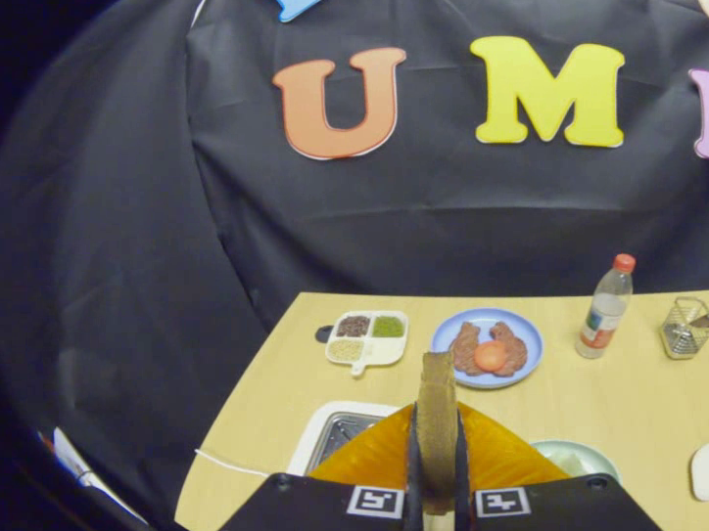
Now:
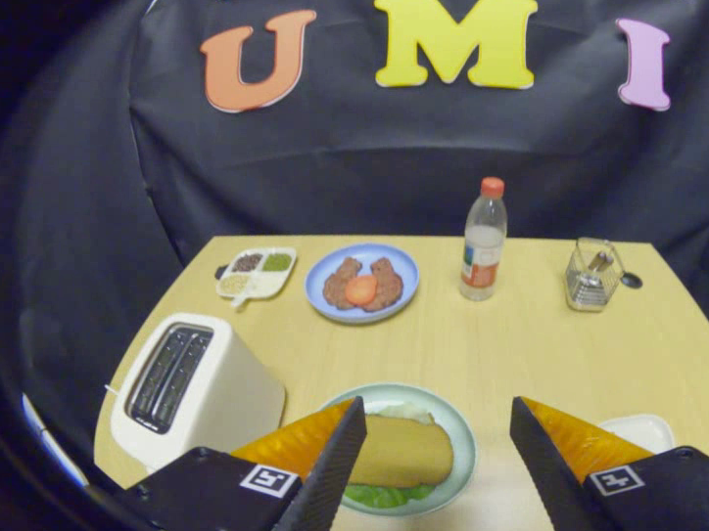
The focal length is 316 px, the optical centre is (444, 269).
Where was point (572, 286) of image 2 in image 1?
[669, 338]
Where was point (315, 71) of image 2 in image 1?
[409, 120]
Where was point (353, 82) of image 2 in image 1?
[449, 134]
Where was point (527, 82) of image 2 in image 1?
[618, 141]
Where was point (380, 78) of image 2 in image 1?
[481, 134]
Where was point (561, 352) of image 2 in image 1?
[667, 398]
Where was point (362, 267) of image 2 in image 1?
[481, 331]
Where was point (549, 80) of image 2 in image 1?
[636, 137]
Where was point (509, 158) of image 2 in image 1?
[602, 217]
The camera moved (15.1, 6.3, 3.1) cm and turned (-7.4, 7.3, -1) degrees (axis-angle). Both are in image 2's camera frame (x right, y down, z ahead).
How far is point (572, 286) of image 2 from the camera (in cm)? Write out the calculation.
In image 1: (669, 338)
Lens distortion: too large to triangulate
Depth ≈ 51.4 cm
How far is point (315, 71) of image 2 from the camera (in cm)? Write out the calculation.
In image 1: (409, 120)
Lens distortion: too large to triangulate
Depth ≈ 53.2 cm
